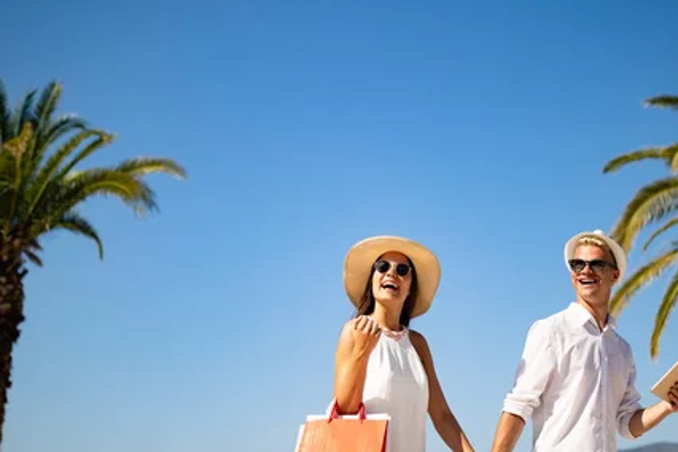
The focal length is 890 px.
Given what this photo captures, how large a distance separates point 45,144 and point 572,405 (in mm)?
15793

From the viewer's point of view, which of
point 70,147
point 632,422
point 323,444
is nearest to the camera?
point 323,444

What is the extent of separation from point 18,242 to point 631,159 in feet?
37.2

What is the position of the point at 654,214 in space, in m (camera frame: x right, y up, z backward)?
(5.18, 0.20, -14.32)

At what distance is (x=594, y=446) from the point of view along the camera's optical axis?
3.71 m

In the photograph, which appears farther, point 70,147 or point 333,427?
point 70,147

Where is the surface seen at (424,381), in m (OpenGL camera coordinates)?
(0.36, -0.66, -3.72)

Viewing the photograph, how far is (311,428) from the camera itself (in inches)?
133

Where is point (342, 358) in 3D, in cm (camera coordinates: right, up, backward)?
(2, -53, -353)

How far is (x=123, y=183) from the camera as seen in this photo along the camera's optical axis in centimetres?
1692

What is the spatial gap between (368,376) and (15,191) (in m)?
14.8

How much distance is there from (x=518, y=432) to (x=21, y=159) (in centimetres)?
1517

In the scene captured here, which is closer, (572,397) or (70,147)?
(572,397)

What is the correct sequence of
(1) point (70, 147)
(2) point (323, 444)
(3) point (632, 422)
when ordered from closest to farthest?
1. (2) point (323, 444)
2. (3) point (632, 422)
3. (1) point (70, 147)

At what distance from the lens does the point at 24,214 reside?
17.2 meters

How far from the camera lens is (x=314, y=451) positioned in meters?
3.30

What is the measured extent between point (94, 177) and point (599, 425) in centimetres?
1471

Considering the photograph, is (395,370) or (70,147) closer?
(395,370)

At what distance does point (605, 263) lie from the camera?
13.6 ft

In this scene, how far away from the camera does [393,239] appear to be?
404 cm

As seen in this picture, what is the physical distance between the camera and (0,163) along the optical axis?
56.9 feet

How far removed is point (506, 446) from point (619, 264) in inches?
42.7

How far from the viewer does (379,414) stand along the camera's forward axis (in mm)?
3355
